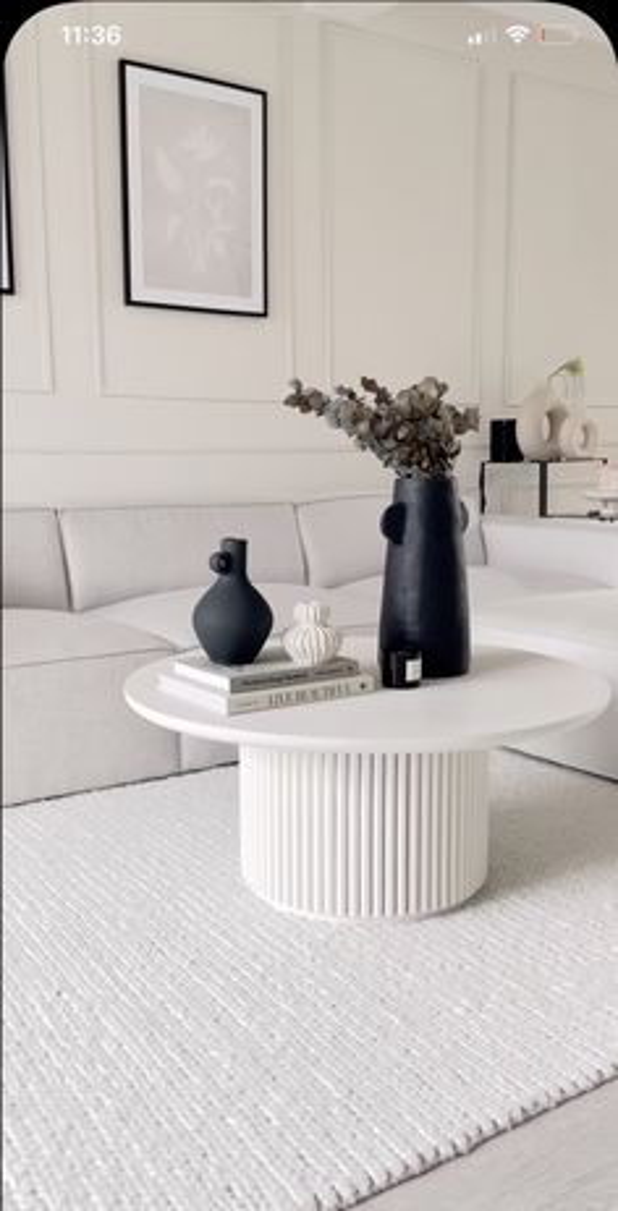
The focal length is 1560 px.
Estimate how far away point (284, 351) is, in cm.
430.4
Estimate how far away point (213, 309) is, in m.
4.06
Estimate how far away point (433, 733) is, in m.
5.54
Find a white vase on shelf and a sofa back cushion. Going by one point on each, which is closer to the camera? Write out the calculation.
White vase on shelf: pixel (556, 417), depth: about 494.2 cm
Sofa back cushion: pixel (171, 547), depth: about 421.1 cm
Comparison: 421.1 < 494.2
Closer: sofa back cushion
